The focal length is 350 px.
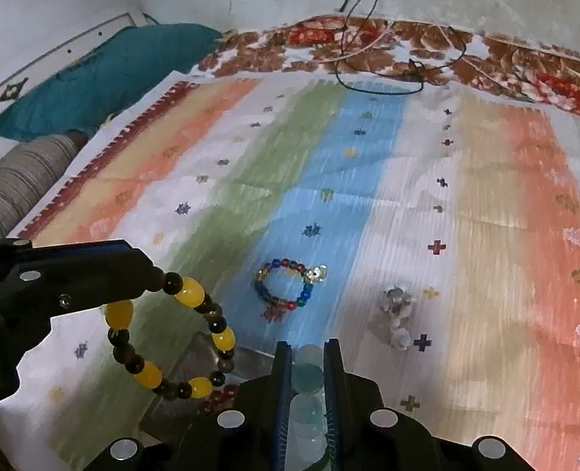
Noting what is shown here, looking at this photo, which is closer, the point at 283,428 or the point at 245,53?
the point at 283,428

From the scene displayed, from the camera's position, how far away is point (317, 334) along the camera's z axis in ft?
0.995

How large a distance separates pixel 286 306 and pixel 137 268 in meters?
0.225

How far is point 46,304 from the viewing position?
81 mm

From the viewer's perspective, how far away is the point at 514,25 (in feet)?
2.202

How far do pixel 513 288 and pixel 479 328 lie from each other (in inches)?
2.65

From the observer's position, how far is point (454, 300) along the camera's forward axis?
0.980ft

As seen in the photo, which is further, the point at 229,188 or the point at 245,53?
the point at 245,53

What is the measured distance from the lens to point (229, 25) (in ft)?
3.322

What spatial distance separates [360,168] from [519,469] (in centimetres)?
44.2

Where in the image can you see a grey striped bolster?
[9,190]

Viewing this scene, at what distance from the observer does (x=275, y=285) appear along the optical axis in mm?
351

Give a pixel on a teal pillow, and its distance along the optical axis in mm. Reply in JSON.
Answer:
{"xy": [105, 77], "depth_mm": 741}

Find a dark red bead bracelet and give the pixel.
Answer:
(218, 401)

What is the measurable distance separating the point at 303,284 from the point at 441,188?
0.221m

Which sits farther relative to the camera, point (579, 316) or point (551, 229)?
point (551, 229)

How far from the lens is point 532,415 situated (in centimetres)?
20.4

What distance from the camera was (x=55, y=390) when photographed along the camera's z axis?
27.8 cm

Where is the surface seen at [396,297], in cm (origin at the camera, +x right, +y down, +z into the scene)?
(10.0, 5.7, 31.0)

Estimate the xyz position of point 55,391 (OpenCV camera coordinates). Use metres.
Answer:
(-0.252, 0.155, 0.277)
